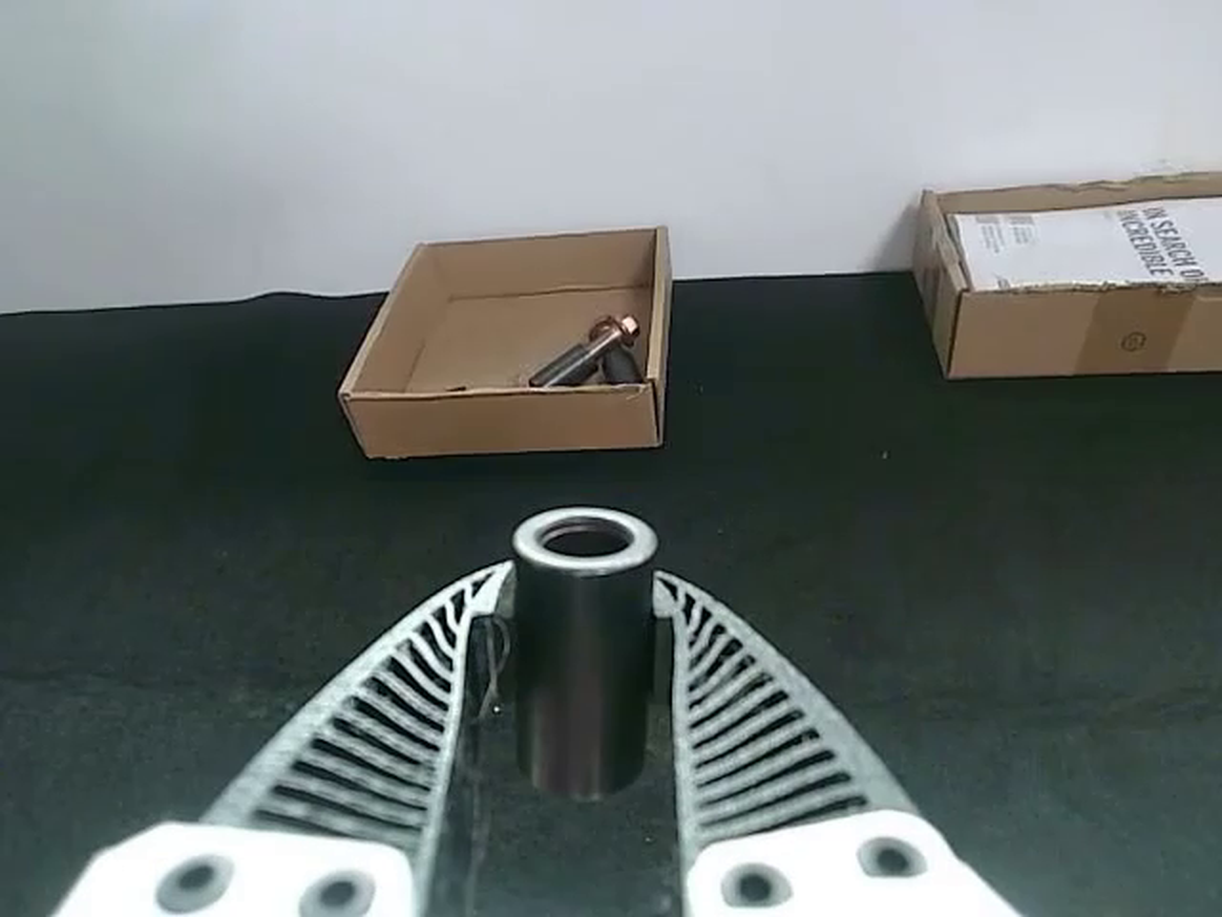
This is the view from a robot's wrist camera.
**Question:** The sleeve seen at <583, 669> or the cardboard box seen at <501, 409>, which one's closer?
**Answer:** The sleeve is closer.

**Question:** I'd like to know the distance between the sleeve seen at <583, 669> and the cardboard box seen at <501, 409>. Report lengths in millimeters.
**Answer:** ~316mm

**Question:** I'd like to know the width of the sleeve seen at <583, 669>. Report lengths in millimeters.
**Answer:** I'd say 20mm.

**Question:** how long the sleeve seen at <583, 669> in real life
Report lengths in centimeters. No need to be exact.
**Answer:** About 4cm, I think.

